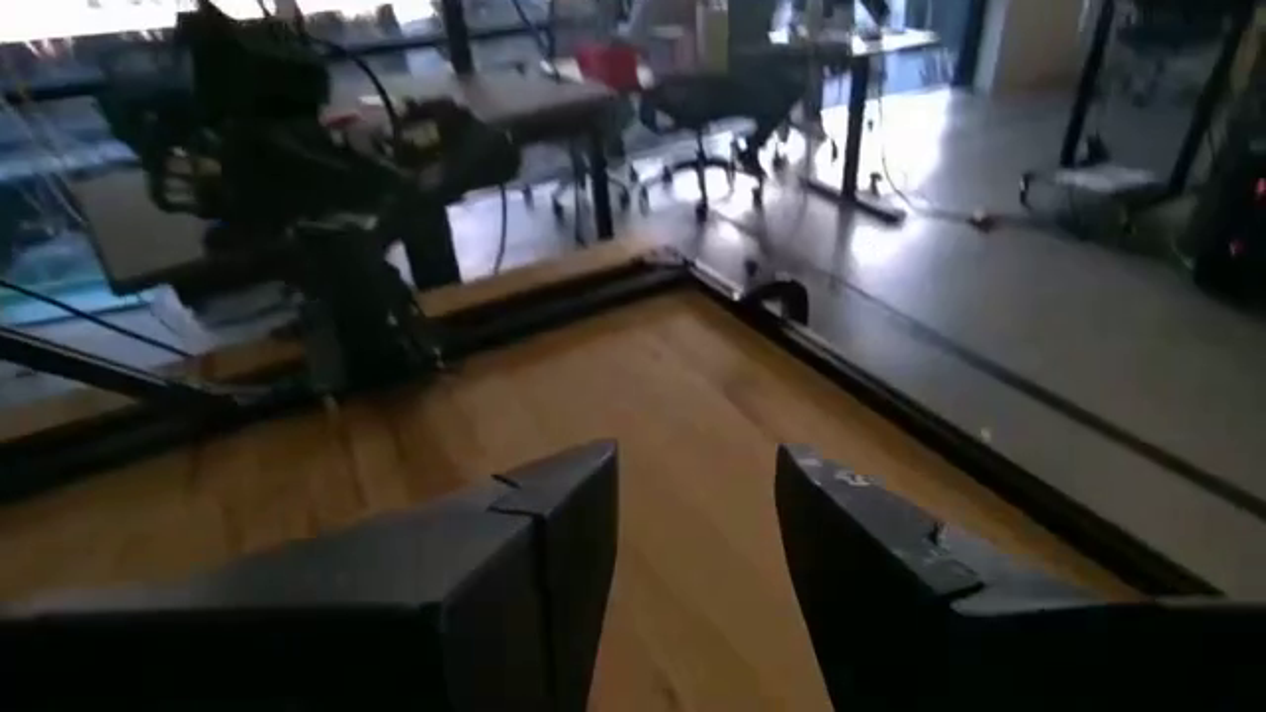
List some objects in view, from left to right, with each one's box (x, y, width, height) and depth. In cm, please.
office chair: [550, 109, 99, 113]; 364.7 cm
red bag: [576, 44, 65, 47]; 237.2 cm
office chair: [639, 75, 125, 148]; 314.2 cm
white desk: [762, 30, 180, 193]; 270.0 cm

